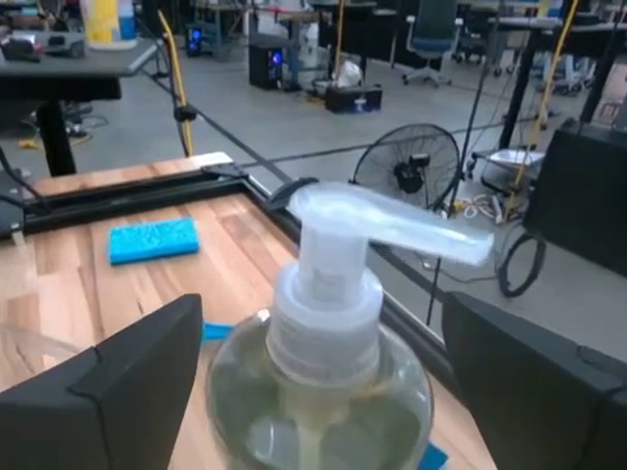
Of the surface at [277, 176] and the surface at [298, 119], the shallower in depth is the surface at [277, 176].
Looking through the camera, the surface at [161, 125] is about 3.7 metres away.
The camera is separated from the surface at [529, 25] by 2.4 metres.
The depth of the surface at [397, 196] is 2.1 metres.
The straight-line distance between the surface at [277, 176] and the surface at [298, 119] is 1.4 metres.
